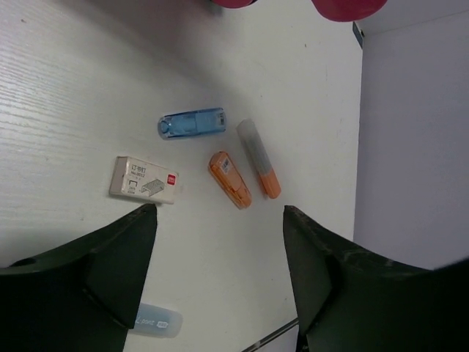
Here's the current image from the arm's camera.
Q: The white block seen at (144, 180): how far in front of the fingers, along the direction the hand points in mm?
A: 63 millimeters
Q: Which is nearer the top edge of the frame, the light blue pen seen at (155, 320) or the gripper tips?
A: the gripper tips
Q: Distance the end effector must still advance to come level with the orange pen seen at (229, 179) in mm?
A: 123 millimeters
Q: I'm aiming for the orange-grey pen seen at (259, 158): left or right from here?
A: right
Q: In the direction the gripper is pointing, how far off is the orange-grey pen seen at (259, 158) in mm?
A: 174 millimeters
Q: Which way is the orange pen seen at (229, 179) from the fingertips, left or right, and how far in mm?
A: right 5 millimeters
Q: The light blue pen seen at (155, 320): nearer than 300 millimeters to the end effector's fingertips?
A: yes
